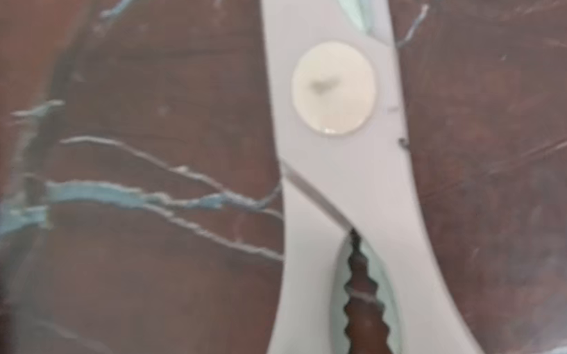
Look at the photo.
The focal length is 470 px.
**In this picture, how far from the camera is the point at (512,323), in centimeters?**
8.7 centimeters from the camera.

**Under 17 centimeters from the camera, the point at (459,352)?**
yes

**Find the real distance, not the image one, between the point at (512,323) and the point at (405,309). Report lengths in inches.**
That's roughly 0.9 inches.

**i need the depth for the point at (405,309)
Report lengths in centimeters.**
Somewhere near 8.8 centimeters.

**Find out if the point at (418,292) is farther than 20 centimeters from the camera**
no

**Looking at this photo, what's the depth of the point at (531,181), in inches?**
Approximately 3.4 inches.

